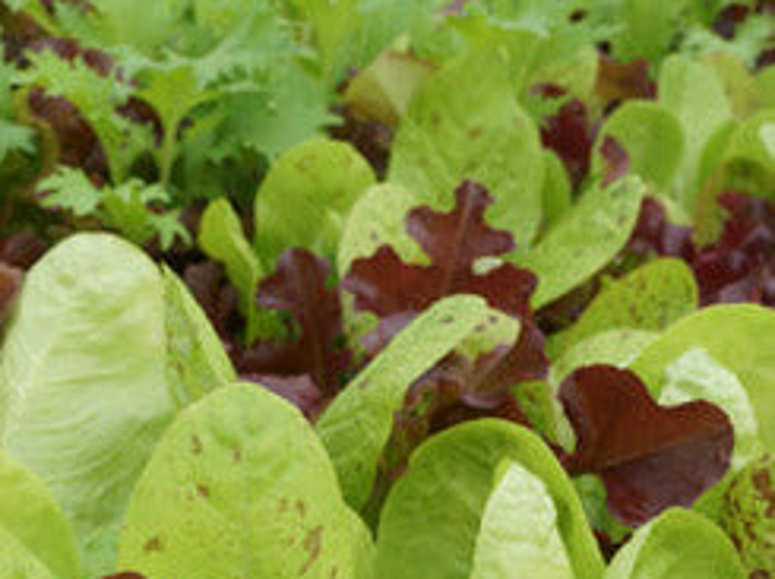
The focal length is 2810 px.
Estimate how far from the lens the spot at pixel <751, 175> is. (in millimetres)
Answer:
About 1155 millimetres.
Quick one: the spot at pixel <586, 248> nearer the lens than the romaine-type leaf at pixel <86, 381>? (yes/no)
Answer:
no
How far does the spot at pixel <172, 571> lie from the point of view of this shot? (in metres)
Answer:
Estimated at 0.760 metres.
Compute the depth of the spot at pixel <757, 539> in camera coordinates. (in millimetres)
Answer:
811 millimetres.
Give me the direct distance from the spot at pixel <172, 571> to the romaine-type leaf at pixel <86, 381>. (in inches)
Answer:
~4.6 inches
